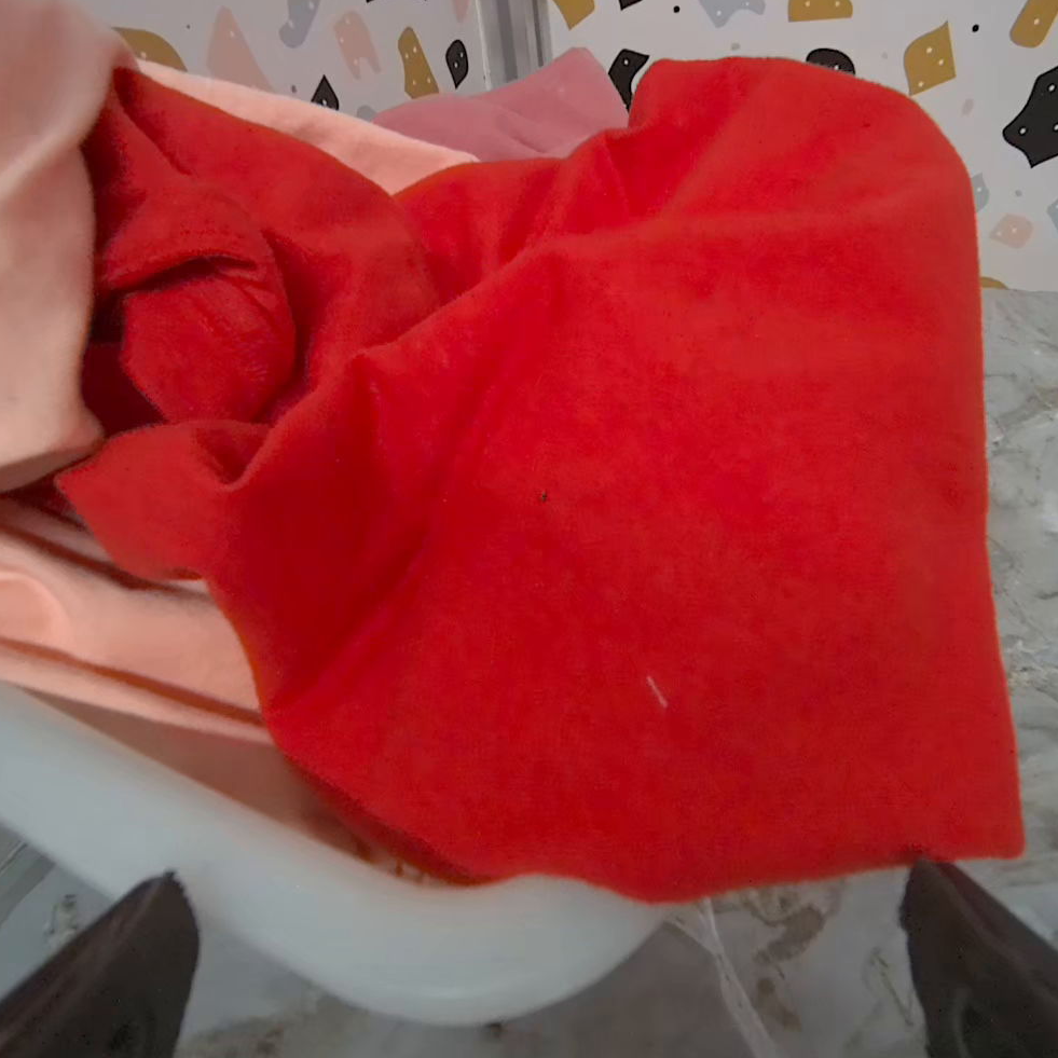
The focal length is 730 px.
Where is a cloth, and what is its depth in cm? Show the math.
Pixel: (563, 486)
Edges: (66, 494), (985, 472)
Apparent span = √((985 − 66)² + (494 − 472)²) = 919 px
Actual span ≈ 15.0 cm
Depth = focal length × actual span / apparent span = 730 × 15.0 / 919 = 11.9 cm
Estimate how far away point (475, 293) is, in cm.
12.5
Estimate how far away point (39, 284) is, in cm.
11.8
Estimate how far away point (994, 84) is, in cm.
37.5
